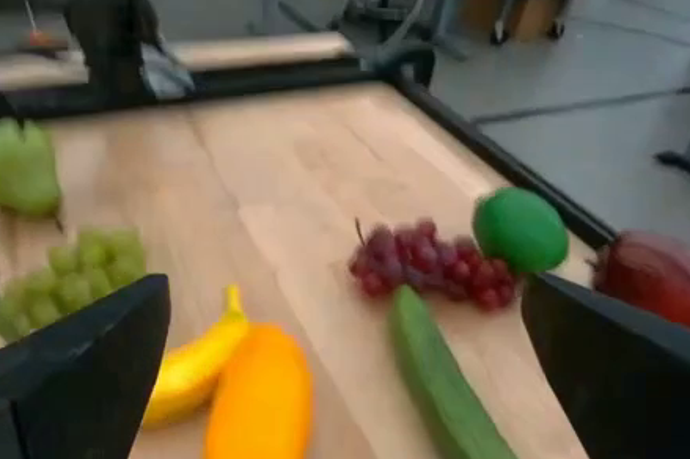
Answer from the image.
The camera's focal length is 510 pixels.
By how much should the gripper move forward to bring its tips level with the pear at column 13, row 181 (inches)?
Still 11.9 in.

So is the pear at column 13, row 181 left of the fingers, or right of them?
Left, judging by the image.

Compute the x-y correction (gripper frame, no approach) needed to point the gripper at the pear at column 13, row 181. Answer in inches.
Move 9.7 in left and 2.9 in down.

